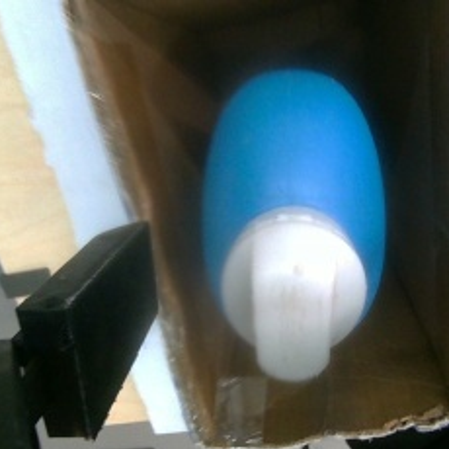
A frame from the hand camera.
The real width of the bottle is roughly 51 millimeters.
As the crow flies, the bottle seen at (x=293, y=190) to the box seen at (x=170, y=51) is 101 millimeters.
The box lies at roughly 170 millimeters from the camera.
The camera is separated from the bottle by 106 millimeters.
